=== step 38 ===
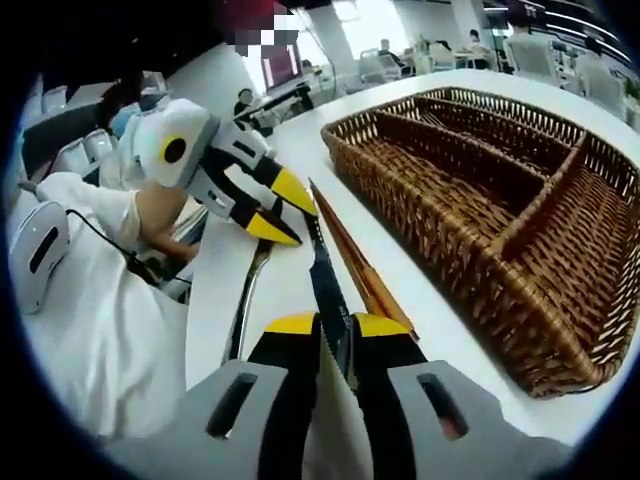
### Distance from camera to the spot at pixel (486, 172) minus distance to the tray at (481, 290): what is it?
57 millimetres

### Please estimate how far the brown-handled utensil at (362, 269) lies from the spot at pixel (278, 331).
78 millimetres

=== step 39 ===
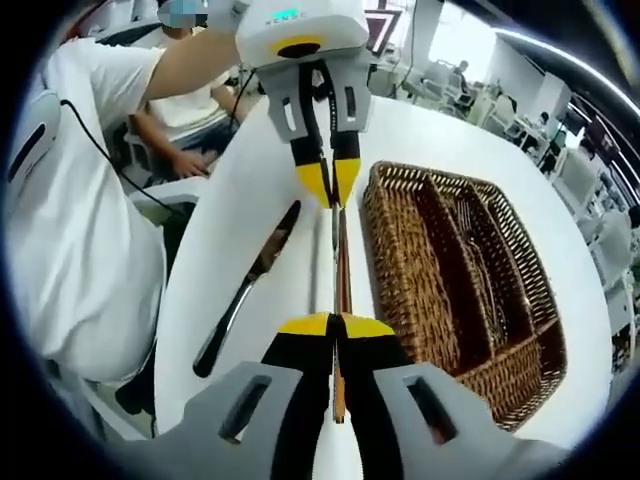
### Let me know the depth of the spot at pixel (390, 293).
178 millimetres

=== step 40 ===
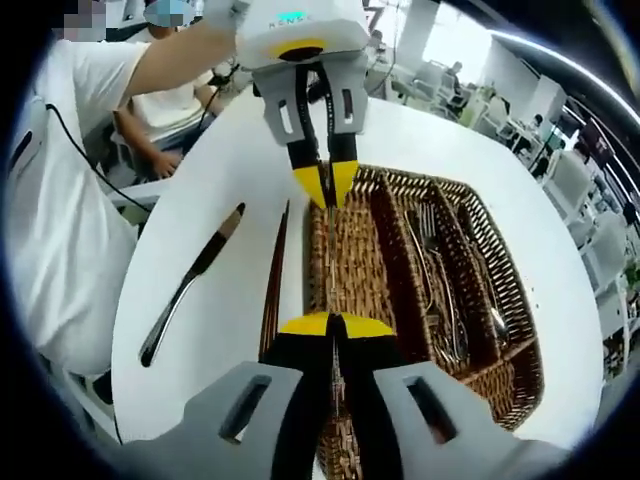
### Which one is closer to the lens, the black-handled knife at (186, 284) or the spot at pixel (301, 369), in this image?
the spot at pixel (301, 369)

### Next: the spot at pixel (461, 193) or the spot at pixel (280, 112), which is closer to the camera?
the spot at pixel (280, 112)

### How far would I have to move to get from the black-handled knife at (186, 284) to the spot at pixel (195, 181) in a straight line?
159 millimetres

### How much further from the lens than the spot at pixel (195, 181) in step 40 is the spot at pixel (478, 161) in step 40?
239 millimetres

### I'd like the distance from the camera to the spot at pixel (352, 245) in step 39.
233 millimetres

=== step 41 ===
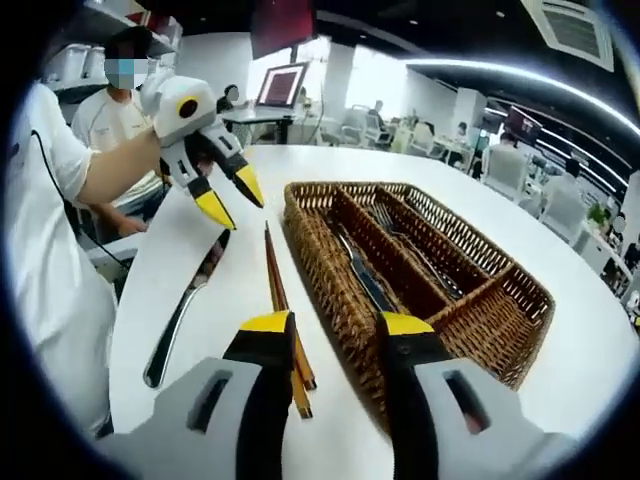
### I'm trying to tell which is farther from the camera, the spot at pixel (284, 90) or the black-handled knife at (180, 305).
the spot at pixel (284, 90)

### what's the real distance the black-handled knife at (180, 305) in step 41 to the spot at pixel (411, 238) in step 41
302 millimetres

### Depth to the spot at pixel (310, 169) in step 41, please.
544 millimetres

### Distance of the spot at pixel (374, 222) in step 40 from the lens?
257 millimetres

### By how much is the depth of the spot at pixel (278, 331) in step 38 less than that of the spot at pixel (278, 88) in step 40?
34 millimetres

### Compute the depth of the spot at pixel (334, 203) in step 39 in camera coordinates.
183 millimetres

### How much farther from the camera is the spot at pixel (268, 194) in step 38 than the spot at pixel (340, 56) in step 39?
175 millimetres

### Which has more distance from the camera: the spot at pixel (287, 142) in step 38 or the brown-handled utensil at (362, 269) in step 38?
the spot at pixel (287, 142) in step 38

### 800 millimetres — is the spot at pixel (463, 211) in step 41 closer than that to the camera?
yes

